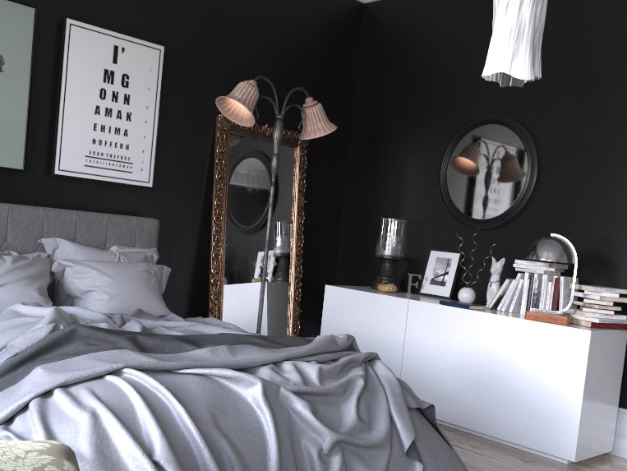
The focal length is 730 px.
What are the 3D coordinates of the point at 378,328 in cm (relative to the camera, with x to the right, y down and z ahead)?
(52, 74, 575)

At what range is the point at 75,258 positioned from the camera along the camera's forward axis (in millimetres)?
4885

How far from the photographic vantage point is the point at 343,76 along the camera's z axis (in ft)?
22.8

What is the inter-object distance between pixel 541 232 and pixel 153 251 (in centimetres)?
293

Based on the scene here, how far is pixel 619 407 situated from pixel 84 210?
402 centimetres

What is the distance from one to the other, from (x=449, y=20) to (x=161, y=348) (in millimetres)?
4252

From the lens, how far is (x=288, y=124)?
257 inches

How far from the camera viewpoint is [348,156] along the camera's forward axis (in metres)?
7.05

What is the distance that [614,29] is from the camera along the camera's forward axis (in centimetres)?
523

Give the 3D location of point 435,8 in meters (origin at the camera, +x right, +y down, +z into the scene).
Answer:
(1.06, -1.96, 6.42)

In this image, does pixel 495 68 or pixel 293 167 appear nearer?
pixel 495 68

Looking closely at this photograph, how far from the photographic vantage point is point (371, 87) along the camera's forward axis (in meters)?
6.91

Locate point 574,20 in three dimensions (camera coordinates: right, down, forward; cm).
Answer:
(193, -158, 545)

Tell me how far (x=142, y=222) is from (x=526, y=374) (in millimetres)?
2936

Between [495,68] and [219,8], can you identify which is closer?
[495,68]

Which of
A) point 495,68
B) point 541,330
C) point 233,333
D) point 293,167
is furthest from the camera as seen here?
point 293,167

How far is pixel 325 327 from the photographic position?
20.3 ft

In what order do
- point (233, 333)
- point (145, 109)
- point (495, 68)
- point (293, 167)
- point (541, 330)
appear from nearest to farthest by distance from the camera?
point (495, 68) → point (233, 333) → point (541, 330) → point (145, 109) → point (293, 167)

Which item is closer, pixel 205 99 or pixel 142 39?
pixel 142 39

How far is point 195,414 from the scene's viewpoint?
2778 mm

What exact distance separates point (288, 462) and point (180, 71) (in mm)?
3671

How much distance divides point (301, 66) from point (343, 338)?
334 cm

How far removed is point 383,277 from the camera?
6262 millimetres
